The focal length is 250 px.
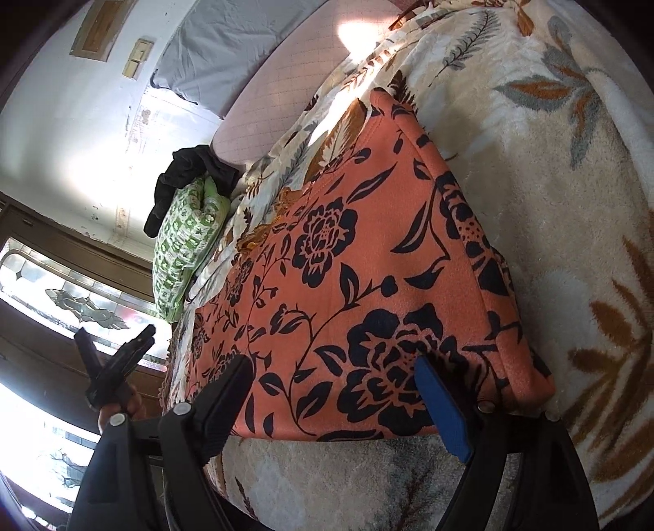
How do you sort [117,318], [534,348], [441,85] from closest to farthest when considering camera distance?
[534,348]
[441,85]
[117,318]

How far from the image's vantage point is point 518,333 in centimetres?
7.1

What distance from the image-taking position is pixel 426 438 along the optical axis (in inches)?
4.02

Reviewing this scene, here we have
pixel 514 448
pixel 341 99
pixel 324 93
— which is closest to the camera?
pixel 514 448

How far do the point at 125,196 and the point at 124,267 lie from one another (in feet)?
1.33

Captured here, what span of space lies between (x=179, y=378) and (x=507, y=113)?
2.773 feet

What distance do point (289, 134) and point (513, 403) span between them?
2.087 ft

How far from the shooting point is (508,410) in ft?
0.22

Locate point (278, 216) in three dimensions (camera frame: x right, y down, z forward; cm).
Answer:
(-7.5, -9.9, 33.5)

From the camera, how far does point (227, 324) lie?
303 millimetres

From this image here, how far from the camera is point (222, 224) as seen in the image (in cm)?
65.9

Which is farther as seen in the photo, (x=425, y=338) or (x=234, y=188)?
(x=234, y=188)

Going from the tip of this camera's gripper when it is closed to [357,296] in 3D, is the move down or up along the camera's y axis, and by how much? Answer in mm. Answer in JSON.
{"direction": "up", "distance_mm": 31}

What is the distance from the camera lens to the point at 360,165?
0.19m

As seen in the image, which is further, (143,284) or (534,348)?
(143,284)

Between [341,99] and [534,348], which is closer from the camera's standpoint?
[534,348]

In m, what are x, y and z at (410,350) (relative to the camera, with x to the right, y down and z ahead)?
(0.036, 0.029, 0.109)

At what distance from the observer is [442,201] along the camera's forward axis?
0.11 meters

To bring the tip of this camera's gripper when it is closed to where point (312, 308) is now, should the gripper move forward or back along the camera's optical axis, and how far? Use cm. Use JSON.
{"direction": "forward", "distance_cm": 4.4}

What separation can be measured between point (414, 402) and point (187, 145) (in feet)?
3.63

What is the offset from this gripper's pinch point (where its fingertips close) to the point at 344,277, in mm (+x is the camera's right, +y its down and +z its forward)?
(7, -43, 31)

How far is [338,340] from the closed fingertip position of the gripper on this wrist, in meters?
0.01

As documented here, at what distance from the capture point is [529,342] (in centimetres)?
8.0

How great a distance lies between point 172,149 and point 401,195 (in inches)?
42.27

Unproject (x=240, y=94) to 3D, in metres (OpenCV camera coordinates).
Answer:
(-0.262, -0.554, 0.524)

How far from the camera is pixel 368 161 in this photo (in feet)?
0.59

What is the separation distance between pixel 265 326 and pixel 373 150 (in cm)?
17.7
